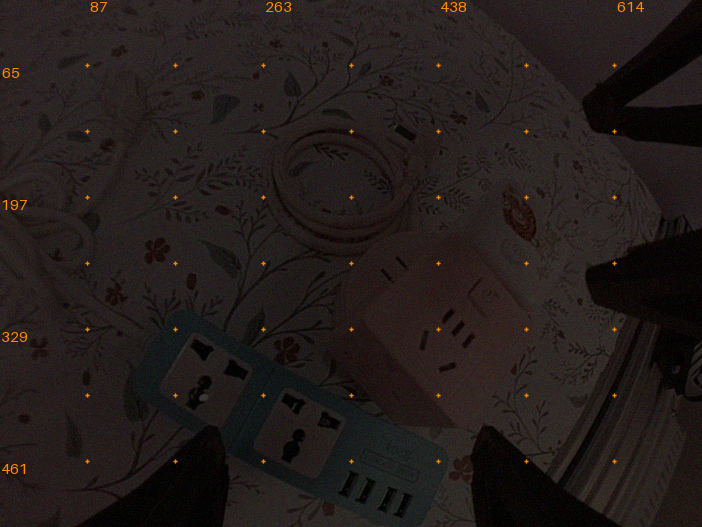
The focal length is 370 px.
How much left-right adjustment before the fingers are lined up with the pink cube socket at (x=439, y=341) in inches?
right 1.3
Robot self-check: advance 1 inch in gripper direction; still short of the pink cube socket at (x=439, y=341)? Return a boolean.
true
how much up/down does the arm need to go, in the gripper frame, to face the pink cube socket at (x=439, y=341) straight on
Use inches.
up 0.2
